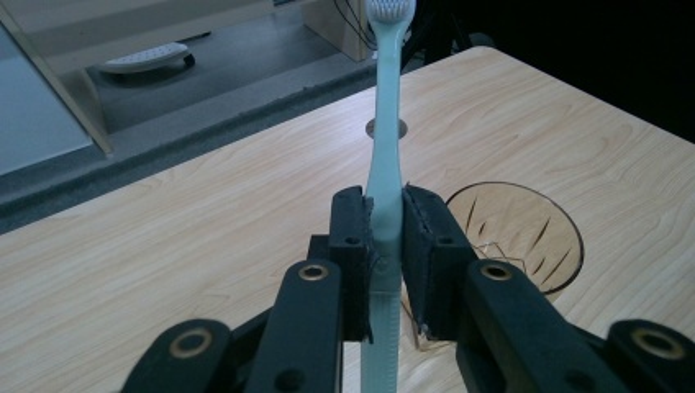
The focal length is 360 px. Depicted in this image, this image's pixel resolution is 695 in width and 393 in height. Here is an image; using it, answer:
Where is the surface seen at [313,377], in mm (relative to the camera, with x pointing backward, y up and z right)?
(-49, -25, -5)

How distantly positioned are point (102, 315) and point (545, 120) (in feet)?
1.60

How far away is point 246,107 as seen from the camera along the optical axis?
5.060 ft

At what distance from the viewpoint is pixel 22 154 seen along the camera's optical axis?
123.4 centimetres

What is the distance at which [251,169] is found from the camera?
39.1 cm

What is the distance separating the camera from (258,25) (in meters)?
2.12

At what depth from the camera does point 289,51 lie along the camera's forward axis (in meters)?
1.87

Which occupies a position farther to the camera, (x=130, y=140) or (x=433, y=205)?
(x=130, y=140)

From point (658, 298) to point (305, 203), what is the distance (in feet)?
0.98

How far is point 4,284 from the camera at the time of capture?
1.018 feet

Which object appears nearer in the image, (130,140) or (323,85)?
(130,140)

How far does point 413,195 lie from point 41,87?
1487 mm

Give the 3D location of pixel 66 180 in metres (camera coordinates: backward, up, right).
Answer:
(-1.282, 0.057, -1.023)

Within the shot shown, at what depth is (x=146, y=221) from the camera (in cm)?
34.9

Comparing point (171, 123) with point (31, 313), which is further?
point (171, 123)

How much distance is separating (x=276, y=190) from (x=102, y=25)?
3.947 feet

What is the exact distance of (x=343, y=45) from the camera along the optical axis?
1788mm
